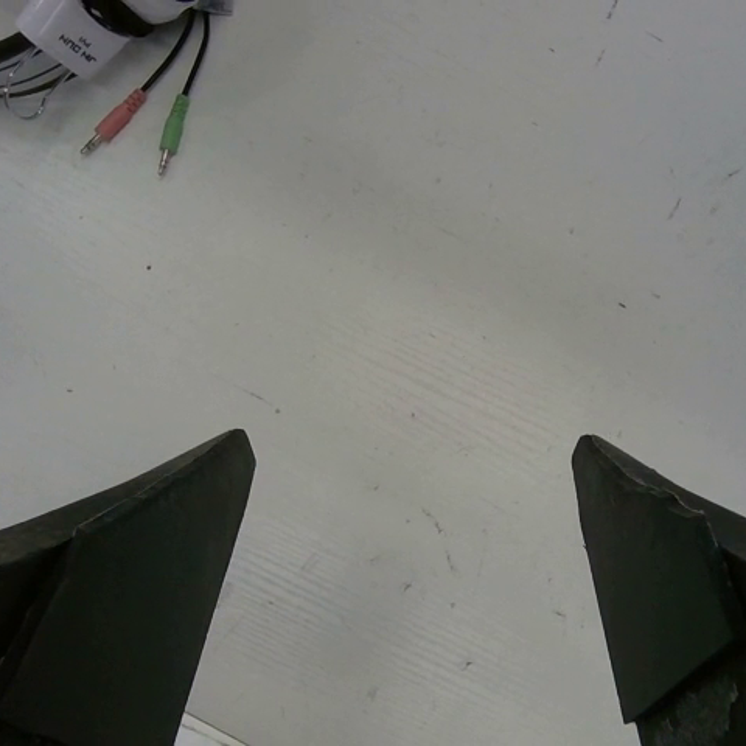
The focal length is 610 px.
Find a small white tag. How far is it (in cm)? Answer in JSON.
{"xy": [58, 27], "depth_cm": 28.9}
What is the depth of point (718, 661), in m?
0.076
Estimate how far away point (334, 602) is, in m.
0.315
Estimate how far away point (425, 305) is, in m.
0.338
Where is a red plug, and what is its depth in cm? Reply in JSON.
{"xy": [123, 112], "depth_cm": 33.5}
